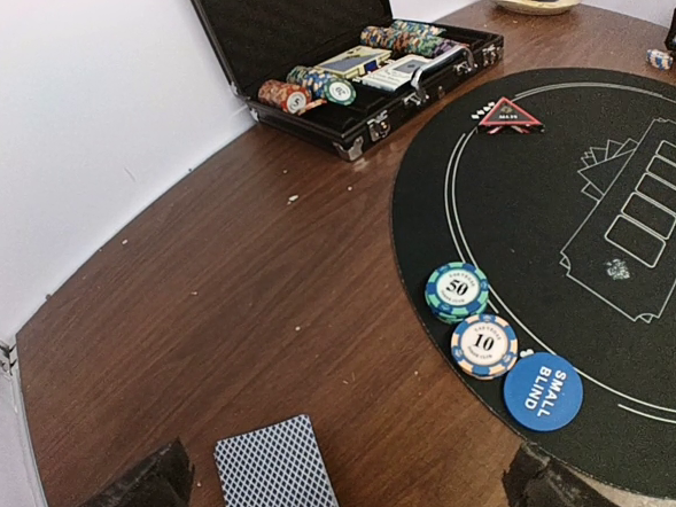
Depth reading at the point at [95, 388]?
0.28 meters
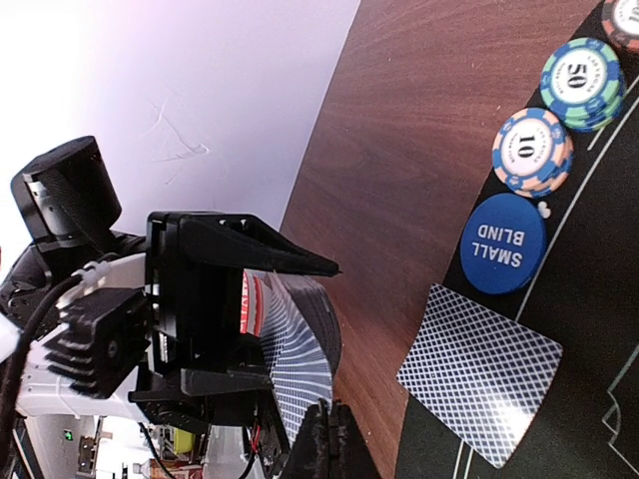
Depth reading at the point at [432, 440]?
0.15 meters
